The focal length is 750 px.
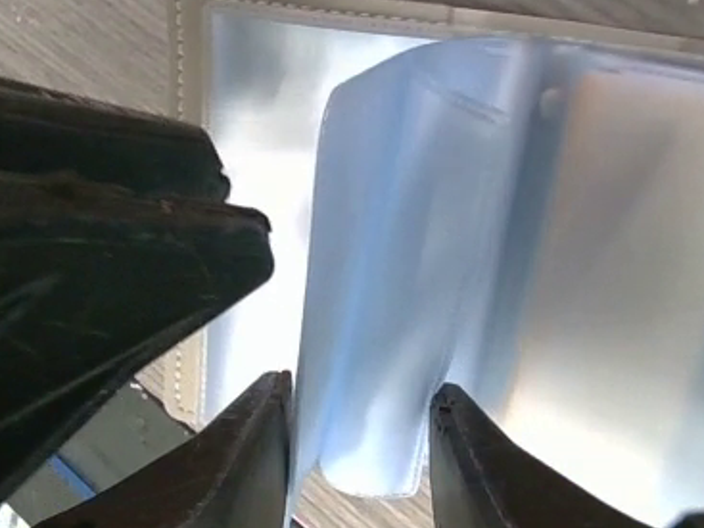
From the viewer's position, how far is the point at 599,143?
0.478 feet

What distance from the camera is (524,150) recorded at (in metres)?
0.152

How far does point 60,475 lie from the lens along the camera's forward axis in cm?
27.4

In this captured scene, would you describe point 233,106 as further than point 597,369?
Yes

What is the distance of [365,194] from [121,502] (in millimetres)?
83

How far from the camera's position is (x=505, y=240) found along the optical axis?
0.160 metres

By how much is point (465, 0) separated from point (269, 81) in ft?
0.169

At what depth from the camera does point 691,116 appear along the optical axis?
0.136 meters

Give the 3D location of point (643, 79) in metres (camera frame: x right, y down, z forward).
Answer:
(0.054, -0.034, 0.138)

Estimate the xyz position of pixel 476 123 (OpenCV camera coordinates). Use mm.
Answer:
(25, -28, 152)

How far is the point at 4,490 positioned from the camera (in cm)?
11.0

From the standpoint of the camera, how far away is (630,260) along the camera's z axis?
0.149 metres

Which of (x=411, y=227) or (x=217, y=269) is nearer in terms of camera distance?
(x=217, y=269)

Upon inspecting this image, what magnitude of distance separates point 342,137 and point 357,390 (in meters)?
0.058

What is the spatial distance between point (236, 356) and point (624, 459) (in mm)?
107

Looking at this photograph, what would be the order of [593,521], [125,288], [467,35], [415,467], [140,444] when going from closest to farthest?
1. [593,521]
2. [125,288]
3. [467,35]
4. [415,467]
5. [140,444]

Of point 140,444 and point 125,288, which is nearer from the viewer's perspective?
point 125,288

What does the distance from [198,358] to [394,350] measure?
0.257 ft

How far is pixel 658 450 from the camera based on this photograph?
153mm

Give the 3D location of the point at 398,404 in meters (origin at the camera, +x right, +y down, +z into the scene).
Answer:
(0.011, 0.032, 0.172)

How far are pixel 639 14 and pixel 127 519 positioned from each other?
119 mm

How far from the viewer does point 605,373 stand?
0.157m

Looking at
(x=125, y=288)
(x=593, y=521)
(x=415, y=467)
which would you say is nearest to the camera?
(x=593, y=521)
